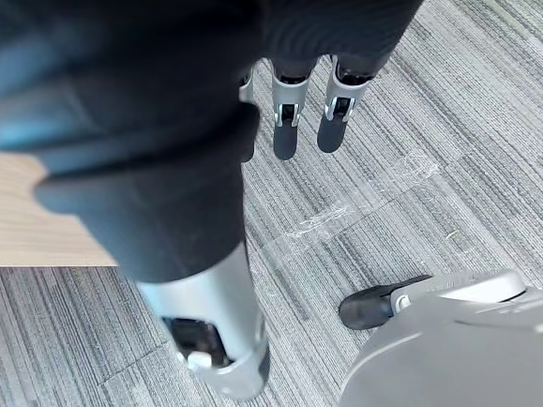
How far away does the point at (437, 391) sit from the point where this was shot? Use mm. Digits only.
147

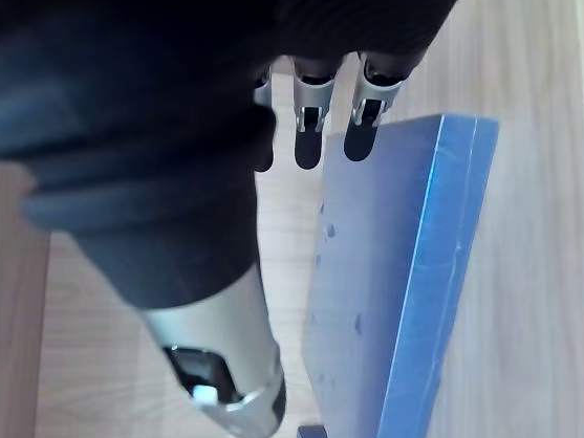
How far away does the point at (366, 93) sit from the point where this was shot? Use mm. Digits only.
133

